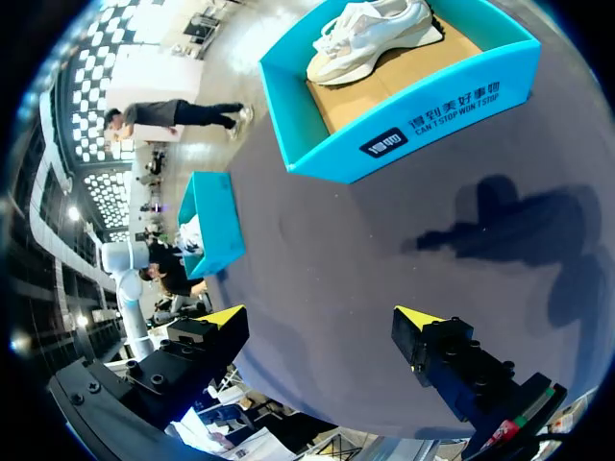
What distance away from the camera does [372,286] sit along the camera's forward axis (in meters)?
0.341

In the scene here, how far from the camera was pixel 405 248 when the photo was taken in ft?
0.976

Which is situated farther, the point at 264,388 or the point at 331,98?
the point at 264,388

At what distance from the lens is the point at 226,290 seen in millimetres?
769

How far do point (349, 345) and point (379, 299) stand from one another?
0.139 m

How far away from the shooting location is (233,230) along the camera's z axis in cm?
59.8

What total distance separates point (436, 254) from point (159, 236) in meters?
8.141

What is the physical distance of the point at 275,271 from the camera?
51.7cm

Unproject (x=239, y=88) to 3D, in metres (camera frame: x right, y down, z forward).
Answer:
(-1.169, -2.119, 2.163)

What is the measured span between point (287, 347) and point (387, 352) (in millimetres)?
321

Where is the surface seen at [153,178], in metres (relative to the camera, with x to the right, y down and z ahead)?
(-6.319, -2.188, 5.431)

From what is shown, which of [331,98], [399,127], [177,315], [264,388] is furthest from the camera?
[177,315]

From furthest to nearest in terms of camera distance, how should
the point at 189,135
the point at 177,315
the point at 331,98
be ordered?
the point at 189,135 > the point at 177,315 > the point at 331,98

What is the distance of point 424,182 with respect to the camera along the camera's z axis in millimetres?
267

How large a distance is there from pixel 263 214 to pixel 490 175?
1.671 feet

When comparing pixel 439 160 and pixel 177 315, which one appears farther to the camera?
pixel 177 315

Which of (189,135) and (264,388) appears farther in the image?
(189,135)

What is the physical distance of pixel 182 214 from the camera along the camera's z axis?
76.4 cm

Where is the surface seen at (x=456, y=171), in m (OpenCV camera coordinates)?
(0.194, -0.093, 0.231)

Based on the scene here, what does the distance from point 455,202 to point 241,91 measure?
9.923ft

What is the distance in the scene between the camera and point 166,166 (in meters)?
5.618

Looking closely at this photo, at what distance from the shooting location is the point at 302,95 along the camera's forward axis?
0.339m

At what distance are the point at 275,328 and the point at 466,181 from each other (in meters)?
0.599
